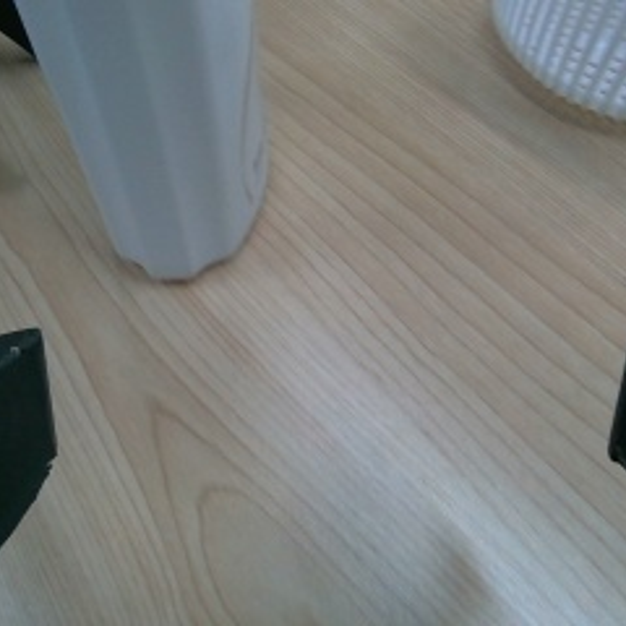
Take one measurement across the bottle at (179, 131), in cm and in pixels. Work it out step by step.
Real span: about 5.7 cm
Opposite edges: (74, 142), (263, 124)
Span in the image = sqrt((263 - 74)^2 + (142 - 124)^2) = 190 px
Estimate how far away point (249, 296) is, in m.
0.185
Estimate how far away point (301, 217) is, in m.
0.202
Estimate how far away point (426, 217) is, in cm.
20.0
